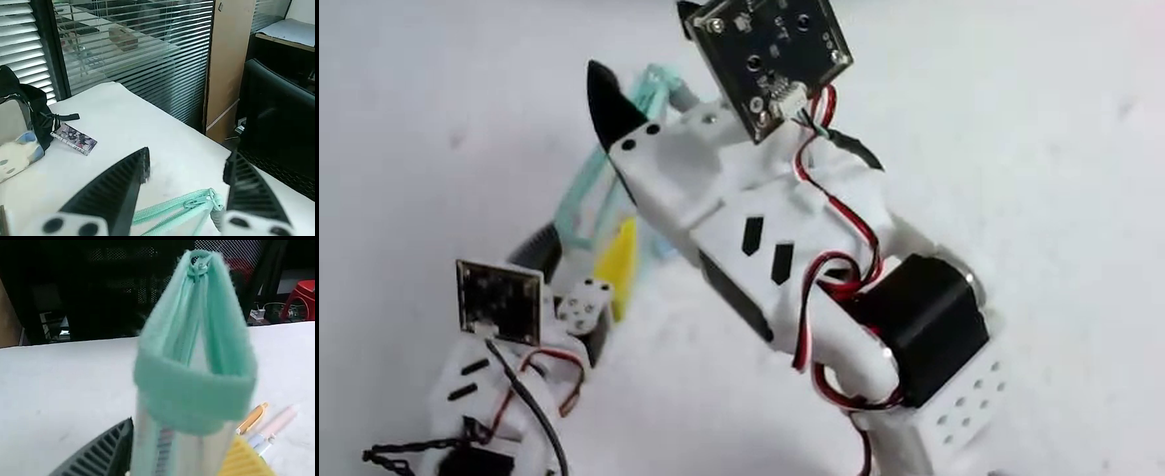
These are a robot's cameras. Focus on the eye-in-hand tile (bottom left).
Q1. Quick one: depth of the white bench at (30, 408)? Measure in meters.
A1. ~0.351 meters

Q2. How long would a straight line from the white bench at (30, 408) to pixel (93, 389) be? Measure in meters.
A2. ~0.079 meters

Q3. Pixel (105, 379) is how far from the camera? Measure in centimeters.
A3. ~40.0 centimeters

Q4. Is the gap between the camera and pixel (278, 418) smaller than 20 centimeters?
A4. No

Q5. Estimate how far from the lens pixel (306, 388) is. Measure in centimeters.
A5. ~39.2 centimeters

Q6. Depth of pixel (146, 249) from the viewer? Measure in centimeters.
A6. ~52.4 centimeters

